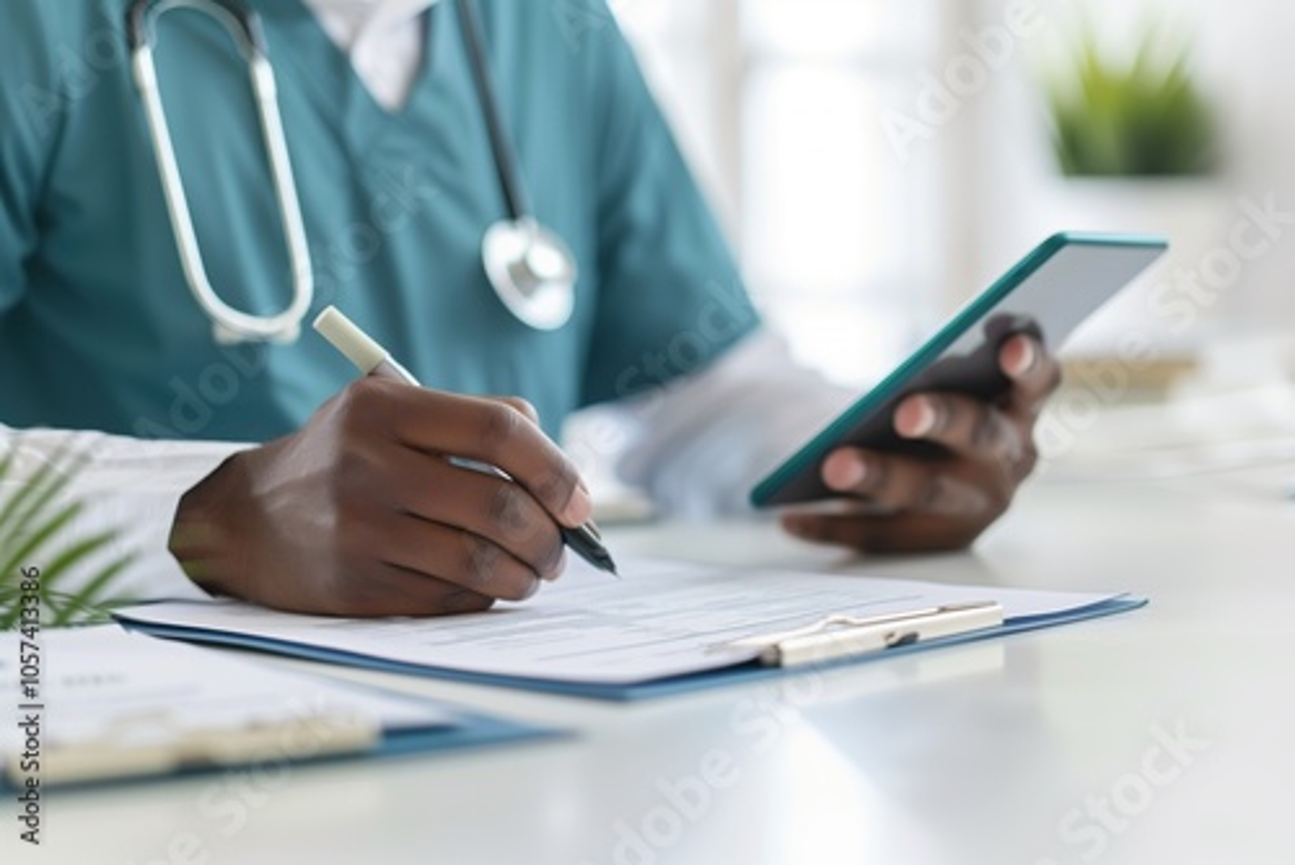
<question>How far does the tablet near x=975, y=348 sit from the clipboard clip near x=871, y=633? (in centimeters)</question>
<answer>24.9 cm</answer>
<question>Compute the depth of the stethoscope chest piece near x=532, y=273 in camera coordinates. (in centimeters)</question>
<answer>125.8 cm</answer>
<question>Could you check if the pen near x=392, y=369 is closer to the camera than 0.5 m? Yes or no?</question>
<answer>No</answer>
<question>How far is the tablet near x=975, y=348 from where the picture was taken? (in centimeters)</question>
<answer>102.7 cm</answer>
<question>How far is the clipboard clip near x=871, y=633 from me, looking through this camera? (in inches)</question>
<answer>31.5 in</answer>
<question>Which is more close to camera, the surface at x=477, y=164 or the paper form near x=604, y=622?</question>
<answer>The paper form near x=604, y=622</answer>
